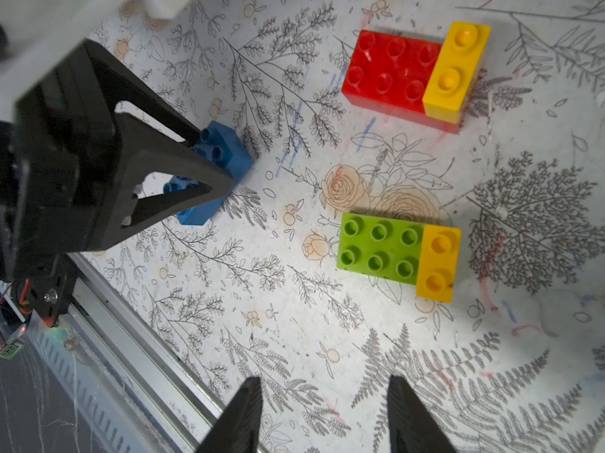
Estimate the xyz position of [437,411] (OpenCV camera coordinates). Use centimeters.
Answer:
(7.5, 9.6, 15.5)

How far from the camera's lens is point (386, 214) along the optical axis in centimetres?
16.6

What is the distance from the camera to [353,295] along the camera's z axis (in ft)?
0.580

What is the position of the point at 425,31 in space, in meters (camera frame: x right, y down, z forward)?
(0.068, -0.100, 0.154)

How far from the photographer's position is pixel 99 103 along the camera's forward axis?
0.411ft

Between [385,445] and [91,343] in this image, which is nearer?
[385,445]

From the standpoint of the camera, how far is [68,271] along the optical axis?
309mm

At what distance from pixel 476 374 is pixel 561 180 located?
0.100 m

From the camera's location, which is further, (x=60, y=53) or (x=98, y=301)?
(x=98, y=301)

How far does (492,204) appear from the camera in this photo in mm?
141

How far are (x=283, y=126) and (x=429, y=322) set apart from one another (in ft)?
0.479

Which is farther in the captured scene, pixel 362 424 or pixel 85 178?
pixel 362 424

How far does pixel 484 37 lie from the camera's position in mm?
110

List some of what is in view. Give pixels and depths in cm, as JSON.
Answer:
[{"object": "bench", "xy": [542, 372], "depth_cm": 13.2}, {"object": "yellow brick", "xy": [438, 263], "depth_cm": 12.7}]

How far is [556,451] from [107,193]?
0.771ft

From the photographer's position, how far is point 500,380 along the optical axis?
0.462ft

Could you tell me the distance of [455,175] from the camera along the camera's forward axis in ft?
0.488

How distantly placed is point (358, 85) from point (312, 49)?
5.8cm
